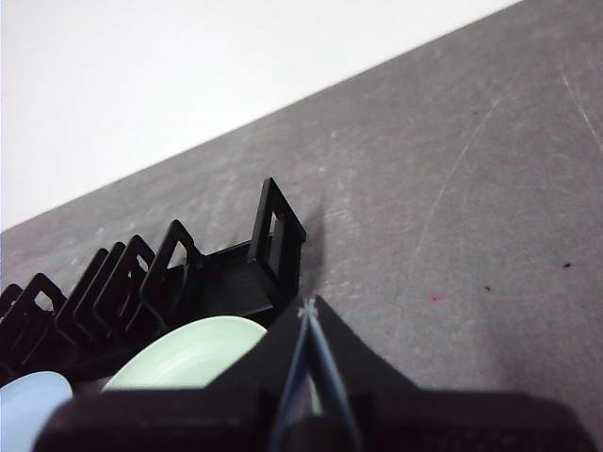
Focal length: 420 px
The left-right offset of the green plate seen at column 189, row 356 with respect to the end effector is 9.1 centimetres left.
To line the gripper up with the green plate seen at column 189, row 356 in its own frame, it must move 14.0 centimetres down.
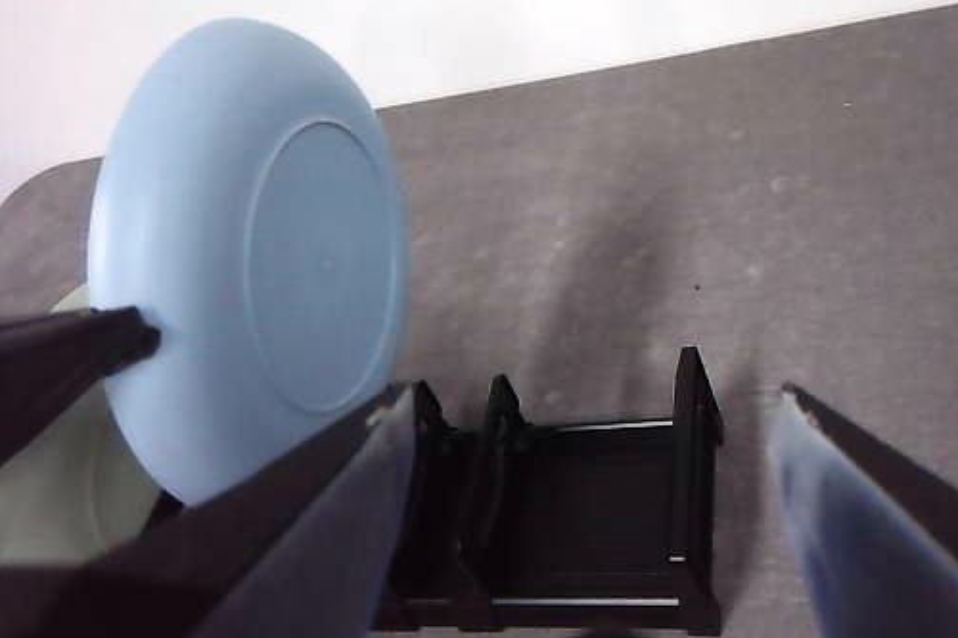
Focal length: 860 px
The left-right offset of the blue plate seen at column 244, row 250 with respect to the end effector is 12.3 centimetres left.
To line the gripper up with the rack seen at column 602, row 501 in its own frame, it must move 24.3 centimetres down.
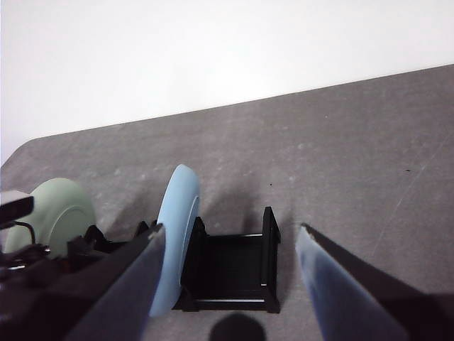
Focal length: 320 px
The left-right offset of the rack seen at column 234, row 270 with respect to the end effector is 0.3 centimetres right.
To line the gripper up with the blue plate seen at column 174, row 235 in its own frame, it must move 12.1 centimetres down.
